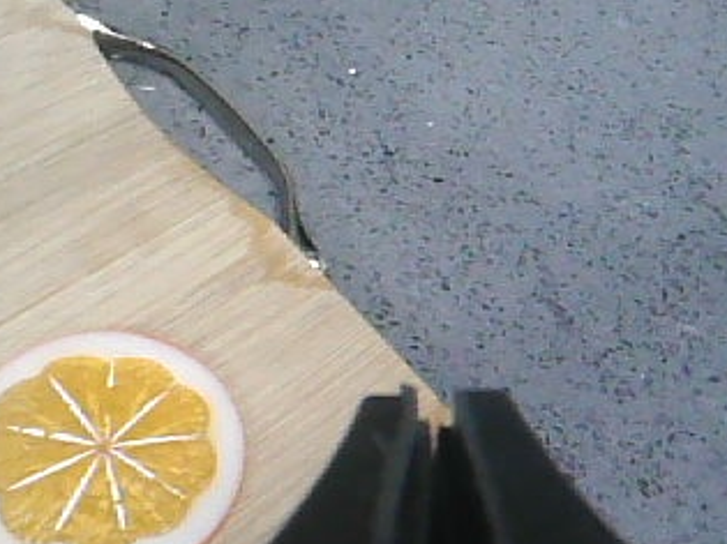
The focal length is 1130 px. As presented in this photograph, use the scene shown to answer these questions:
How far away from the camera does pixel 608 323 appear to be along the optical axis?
12.01 inches

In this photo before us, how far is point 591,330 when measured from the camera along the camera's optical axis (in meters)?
0.303

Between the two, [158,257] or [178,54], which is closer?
[158,257]

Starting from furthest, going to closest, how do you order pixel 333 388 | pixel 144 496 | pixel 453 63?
pixel 453 63 > pixel 333 388 > pixel 144 496

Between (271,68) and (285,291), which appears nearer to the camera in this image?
(285,291)

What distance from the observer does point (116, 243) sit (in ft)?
0.917

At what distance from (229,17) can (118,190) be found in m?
0.087

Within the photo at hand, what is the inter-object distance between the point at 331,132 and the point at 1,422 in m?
0.128

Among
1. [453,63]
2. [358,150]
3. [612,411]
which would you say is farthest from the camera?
[453,63]

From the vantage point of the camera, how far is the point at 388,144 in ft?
1.082

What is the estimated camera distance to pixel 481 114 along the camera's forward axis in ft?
1.119

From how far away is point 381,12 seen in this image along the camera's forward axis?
0.360m

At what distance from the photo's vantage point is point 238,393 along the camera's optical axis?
26.1 cm

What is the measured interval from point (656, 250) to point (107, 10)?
0.179m

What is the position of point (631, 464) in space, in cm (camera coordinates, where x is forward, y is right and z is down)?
(28.3, 6.7, 4.8)

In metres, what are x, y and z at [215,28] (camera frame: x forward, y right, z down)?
(0.346, -0.045, -0.074)

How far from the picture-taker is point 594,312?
0.306 m

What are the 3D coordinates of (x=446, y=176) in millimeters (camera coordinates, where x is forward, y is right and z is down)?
(326, 24, -28)

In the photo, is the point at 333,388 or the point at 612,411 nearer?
the point at 333,388

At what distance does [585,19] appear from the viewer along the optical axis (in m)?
0.371

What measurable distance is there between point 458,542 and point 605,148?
24.9cm

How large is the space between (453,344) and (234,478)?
0.242 feet

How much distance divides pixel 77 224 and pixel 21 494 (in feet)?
0.231
